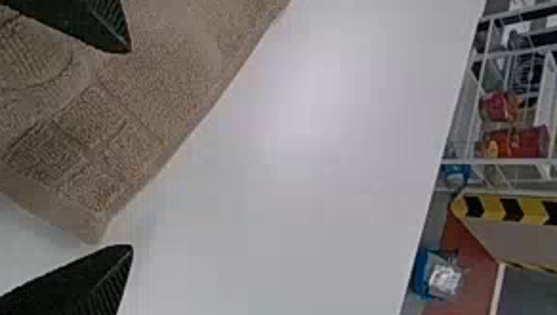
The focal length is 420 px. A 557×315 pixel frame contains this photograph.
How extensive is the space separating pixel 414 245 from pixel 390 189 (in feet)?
0.239

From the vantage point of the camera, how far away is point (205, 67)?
10.06 inches

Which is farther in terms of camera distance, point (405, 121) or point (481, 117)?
point (481, 117)

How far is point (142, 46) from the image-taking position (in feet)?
0.761

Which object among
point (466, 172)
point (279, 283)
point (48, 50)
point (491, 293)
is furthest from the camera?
point (491, 293)

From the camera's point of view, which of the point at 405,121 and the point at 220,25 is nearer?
the point at 220,25

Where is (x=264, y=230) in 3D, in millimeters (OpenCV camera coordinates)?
(-10, 53, 305)

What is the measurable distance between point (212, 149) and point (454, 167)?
145.7 cm

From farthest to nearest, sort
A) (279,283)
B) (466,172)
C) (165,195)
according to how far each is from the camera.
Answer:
1. (466,172)
2. (279,283)
3. (165,195)

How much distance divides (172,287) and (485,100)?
5.208 feet

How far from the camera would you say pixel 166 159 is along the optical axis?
0.789 feet

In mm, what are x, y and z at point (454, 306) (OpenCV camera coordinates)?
(988, 832, 2293)

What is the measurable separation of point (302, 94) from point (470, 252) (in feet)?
8.032

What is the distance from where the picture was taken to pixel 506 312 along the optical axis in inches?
109.54

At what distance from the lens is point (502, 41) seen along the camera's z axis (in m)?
2.424

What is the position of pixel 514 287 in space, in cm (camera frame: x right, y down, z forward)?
(167.2, 92.0, 288.6)

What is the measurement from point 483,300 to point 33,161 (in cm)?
286.6

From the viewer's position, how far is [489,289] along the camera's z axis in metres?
2.598

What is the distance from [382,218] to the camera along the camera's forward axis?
39.7cm

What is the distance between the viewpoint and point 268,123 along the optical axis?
309 mm

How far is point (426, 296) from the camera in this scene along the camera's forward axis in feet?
6.296

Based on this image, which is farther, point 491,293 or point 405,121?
point 491,293

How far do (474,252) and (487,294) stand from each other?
0.358m
